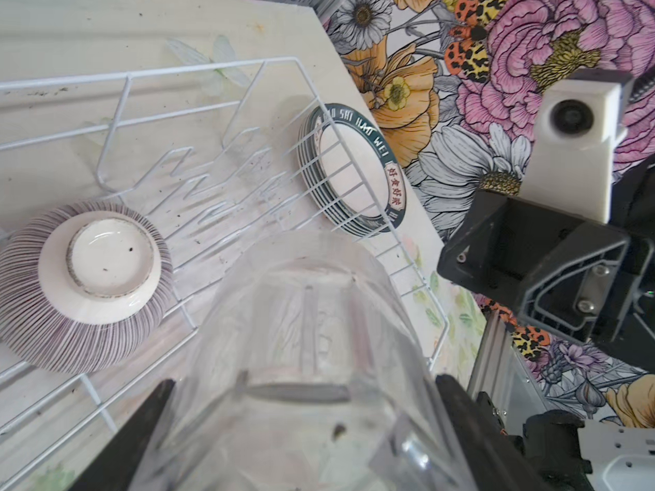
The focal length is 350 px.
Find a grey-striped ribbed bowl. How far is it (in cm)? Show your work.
Position in the image: (65, 346)
Edges: (46, 212), (117, 362)
Span in pixels = √((117 - 46)² + (362 - 212)²) = 166 px
True span ≈ 10.2 cm
Distance = focal length · true span / span in pixels = 350 · 10.2 / 166 = 21.5 cm
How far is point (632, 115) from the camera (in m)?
0.54
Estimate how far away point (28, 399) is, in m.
0.23
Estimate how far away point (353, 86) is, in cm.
70.7
